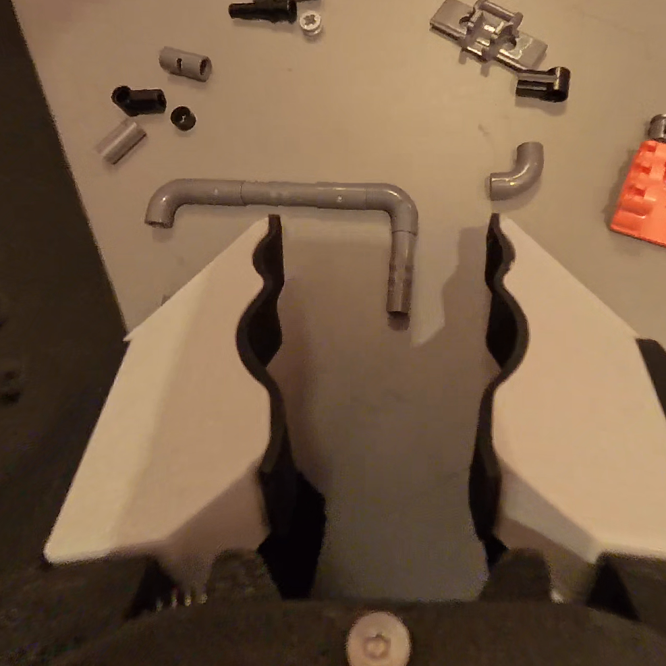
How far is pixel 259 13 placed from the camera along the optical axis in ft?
0.60

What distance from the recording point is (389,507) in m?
0.15

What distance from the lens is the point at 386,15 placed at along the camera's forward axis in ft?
0.57

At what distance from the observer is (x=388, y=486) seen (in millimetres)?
154

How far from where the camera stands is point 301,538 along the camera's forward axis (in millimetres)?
157

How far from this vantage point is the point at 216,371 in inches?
3.46

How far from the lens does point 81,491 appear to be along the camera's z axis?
73 mm

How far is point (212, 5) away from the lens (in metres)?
0.19

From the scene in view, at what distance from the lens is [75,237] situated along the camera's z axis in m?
0.18
